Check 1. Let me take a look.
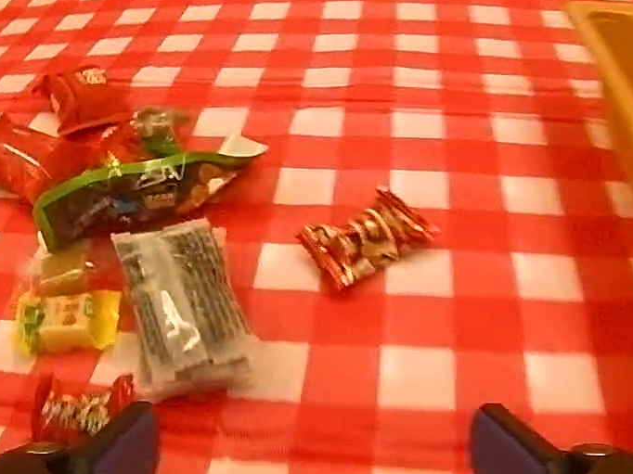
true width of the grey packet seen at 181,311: 4 cm
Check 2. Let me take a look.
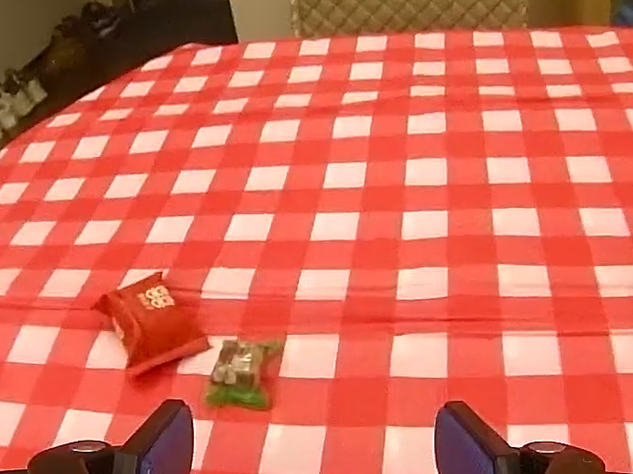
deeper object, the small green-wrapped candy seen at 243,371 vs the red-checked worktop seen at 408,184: the red-checked worktop
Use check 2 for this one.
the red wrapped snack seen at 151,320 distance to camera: 35 cm
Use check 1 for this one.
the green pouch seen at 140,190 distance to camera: 31 cm
